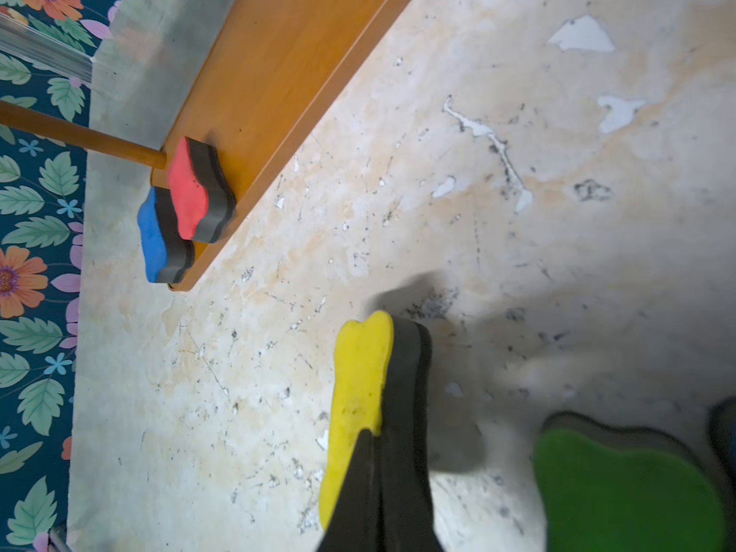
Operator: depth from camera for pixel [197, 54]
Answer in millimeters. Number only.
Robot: 277
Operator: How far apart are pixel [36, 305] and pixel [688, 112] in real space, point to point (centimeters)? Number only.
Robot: 77.1
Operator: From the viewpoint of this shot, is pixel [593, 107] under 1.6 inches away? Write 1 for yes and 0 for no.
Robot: 0
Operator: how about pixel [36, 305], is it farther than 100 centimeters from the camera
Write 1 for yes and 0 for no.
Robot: 0
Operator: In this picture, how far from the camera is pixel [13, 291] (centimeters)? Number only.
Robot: 49.5
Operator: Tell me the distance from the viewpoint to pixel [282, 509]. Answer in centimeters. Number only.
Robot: 17.4
